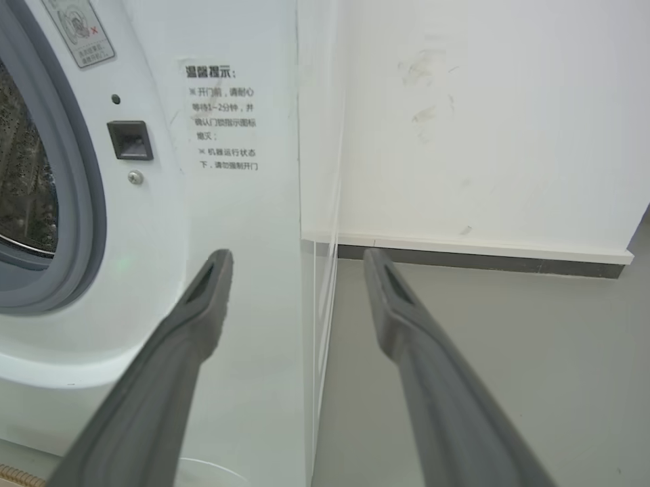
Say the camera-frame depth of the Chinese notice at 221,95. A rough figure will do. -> around 6 inches
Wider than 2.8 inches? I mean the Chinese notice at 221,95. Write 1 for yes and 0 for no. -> 0
